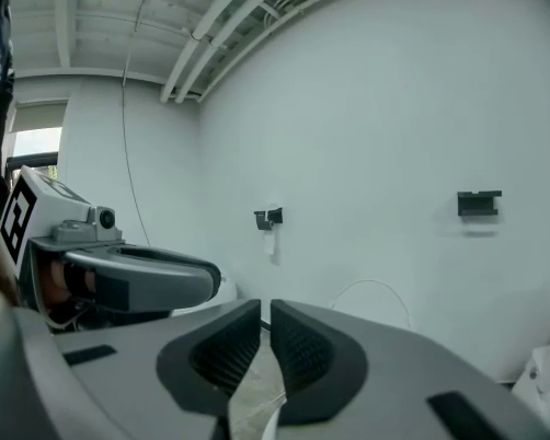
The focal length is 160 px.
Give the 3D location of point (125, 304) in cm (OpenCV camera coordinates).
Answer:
(-8.3, 4.9, 6.6)

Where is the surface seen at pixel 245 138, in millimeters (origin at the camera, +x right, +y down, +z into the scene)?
(-240, -696, 1297)

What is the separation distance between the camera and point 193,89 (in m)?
1.592

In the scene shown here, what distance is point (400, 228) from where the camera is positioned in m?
0.692

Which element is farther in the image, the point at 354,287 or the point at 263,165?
the point at 263,165

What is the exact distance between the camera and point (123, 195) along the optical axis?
1262 mm

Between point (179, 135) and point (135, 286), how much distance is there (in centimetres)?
220.8

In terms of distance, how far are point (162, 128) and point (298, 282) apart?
7.067 feet

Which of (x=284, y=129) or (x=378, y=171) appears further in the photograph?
(x=284, y=129)

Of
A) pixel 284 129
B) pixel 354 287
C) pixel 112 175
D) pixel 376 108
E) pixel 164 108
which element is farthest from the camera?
pixel 164 108

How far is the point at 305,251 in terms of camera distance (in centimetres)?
106.3

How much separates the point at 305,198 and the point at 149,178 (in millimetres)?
1614

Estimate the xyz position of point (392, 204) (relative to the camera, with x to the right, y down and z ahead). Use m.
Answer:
(0.566, -0.074, 0.706)

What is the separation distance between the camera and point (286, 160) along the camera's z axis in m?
1.069

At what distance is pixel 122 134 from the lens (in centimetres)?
121.3

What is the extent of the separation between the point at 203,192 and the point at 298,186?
1.332m

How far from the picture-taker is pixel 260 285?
54.85 inches

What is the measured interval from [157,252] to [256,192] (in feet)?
3.852

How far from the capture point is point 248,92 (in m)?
1.210

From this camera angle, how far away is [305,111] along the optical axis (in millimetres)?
926

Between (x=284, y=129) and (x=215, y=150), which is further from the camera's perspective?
(x=215, y=150)

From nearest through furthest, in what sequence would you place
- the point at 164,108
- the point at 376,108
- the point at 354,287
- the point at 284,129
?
the point at 354,287, the point at 376,108, the point at 284,129, the point at 164,108

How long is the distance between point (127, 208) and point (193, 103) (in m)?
1.594
